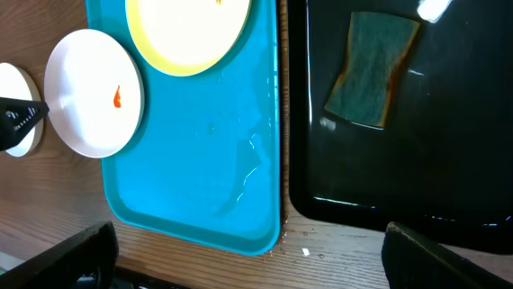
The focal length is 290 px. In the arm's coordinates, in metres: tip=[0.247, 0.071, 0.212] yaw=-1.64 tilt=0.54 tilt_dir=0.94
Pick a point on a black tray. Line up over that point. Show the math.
Black tray: pixel (434, 173)
Where the gripper would land: (350, 136)
Error right in the image ≈ 0.073 m
Error up in the image ≈ -0.026 m
Image right, in the arm's axes = (cos(yaw), sin(yaw)) = (cos(-1.64), sin(-1.64)) = (-0.069, -0.998)
Image up, in the arm's axes = (-sin(yaw), cos(yaw)) = (0.998, -0.069)
Move = error right * image right + error up * image up = 0.073 * (-0.069, -0.998) + (-0.026) * (0.998, -0.069) = (-0.031, -0.071) m
Goal = tip + move = (0.247, 0.071) + (-0.031, -0.071) = (0.216, 0.000) m
Length of the move = sqrt((-0.031)^2 + (-0.071)^2) = 0.077 m
Already lined up (within 0.02 m)? 0.077 >= 0.02, so no
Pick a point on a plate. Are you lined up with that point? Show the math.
Plate: pixel (92, 72)
Where the gripper would land: (350, 136)
Error right in the image ≈ -0.381 m
Error up in the image ≈ 0.068 m
Image right, in the arm's axes = (cos(yaw), sin(yaw)) = (cos(-1.64), sin(-1.64)) = (-0.069, -0.998)
Image up, in the arm's axes = (-sin(yaw), cos(yaw)) = (0.998, -0.069)
Move = error right * image right + error up * image up = -0.381 * (-0.069, -0.998) + 0.068 * (0.998, -0.069) = (0.094, 0.376) m
Goal = tip + move = (0.247, 0.071) + (0.094, 0.376) = (0.341, 0.447) m
Length of the move = sqrt(0.094^2 + 0.376^2) = 0.388 m
Lined up (within 0.02 m)? 0.388 >= 0.02, so no
